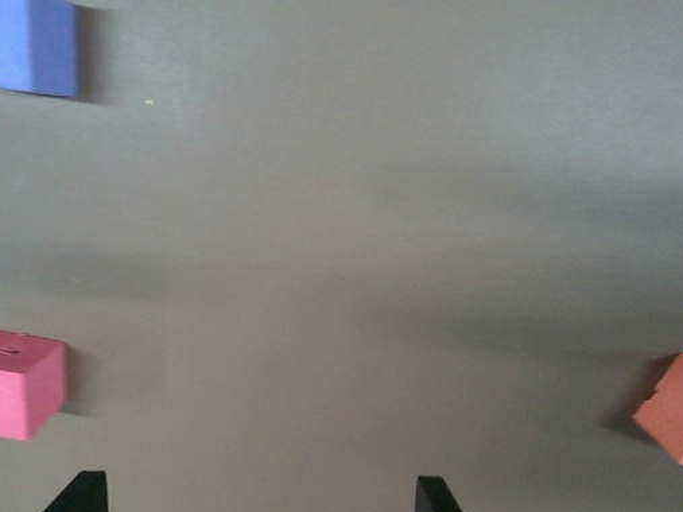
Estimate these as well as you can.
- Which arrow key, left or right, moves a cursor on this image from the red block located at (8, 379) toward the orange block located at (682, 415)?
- Right
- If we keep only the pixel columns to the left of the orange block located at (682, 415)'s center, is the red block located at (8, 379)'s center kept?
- Yes
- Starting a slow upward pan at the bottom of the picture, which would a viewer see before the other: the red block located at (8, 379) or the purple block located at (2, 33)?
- The red block
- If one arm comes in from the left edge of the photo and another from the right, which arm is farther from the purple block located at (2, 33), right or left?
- Right
